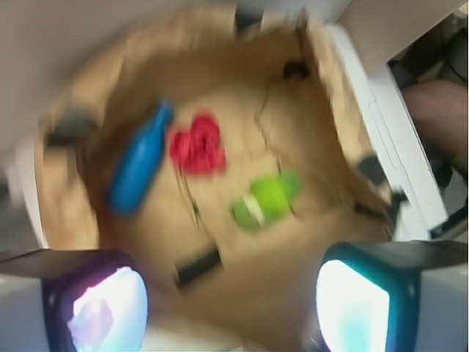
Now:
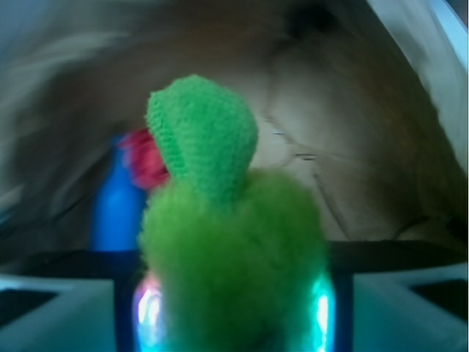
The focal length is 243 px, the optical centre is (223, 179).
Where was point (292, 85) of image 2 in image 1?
[275, 105]
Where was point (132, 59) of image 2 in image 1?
[186, 60]
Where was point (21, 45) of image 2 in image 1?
[139, 31]
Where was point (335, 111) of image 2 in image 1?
[297, 127]
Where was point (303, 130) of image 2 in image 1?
[275, 135]
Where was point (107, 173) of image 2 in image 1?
[135, 131]
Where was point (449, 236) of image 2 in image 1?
[353, 215]
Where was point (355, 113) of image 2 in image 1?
[309, 131]
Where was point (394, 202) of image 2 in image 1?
[323, 192]
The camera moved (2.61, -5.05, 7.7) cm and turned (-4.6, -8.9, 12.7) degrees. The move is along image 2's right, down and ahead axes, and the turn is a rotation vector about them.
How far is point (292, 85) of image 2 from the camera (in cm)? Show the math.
Match in image 1: (275, 105)
Lens distortion: small
Corrected for the turn = (275, 105) rotated by (4.6, 8.9, -12.7) degrees = (297, 65)
Parallax in y = 65 - 85 = -20 px
Pixels from centre = 65 - 179 = -114 px
Depth = (focal length * move down - pixels from centre * move ahead) / parallax = (243 * (-5.05) - (-114) * 7.7) / (-20) = (-1227.15 - (-877.8)) / (-20) = -349.35 / (-20) = 17.5 cm
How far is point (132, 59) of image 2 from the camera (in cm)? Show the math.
Match in image 1: (186, 60)
Lens distortion: small
Corrected for the turn = (186, 60) rotated by (4.6, 8.9, -12.7) degrees = (195, 45)
Parallax in x = 195 - 132 = 63 px
Pixels from centre = 195 - 223 = -28 px
Depth = (focal length * move right - pixels from centre * move ahead) / parallax = (243 * 2.61 - (-28) * 7.7) / 63 = (634.23 - (-215.6)) / 63 = 849.83 / 63 = 13.5 cm
